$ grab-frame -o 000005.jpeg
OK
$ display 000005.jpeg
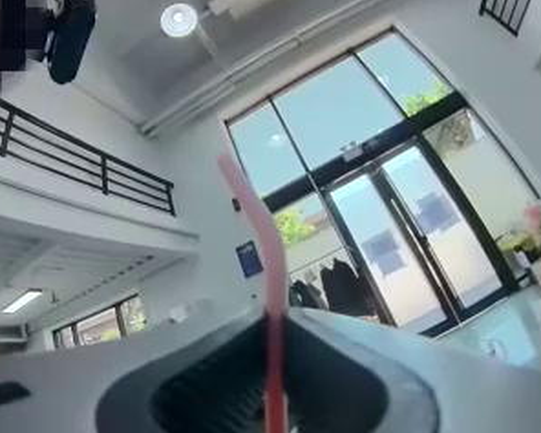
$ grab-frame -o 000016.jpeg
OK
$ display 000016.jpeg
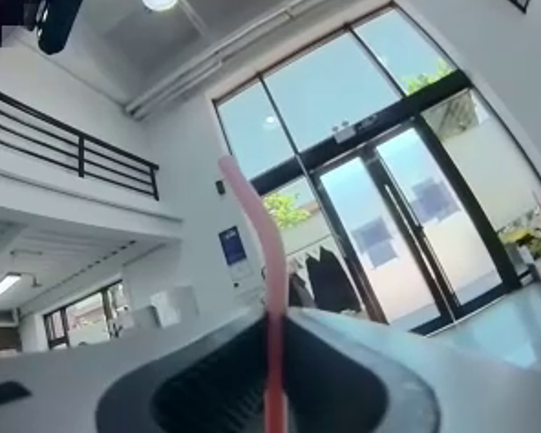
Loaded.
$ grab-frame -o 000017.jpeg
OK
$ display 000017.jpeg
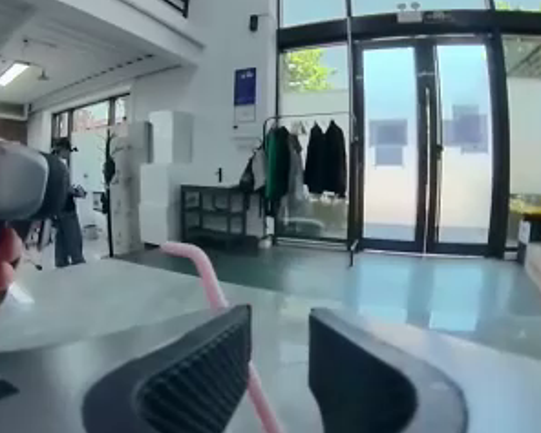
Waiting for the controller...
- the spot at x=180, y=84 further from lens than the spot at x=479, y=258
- Yes.
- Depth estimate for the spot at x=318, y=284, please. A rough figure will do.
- Approx. 2.3 meters.
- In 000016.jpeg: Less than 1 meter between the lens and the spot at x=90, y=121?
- No.
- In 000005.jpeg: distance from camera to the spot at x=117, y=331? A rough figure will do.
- Approx. 4.7 meters.
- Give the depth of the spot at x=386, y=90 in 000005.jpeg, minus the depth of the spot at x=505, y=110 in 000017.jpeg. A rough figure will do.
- 1.6 meters.
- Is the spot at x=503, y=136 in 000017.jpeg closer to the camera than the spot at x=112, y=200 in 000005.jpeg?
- Yes.
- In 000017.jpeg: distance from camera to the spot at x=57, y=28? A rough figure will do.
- Approx. 2.2 meters.
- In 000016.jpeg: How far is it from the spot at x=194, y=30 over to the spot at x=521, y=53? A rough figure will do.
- Approx. 5.2 meters.
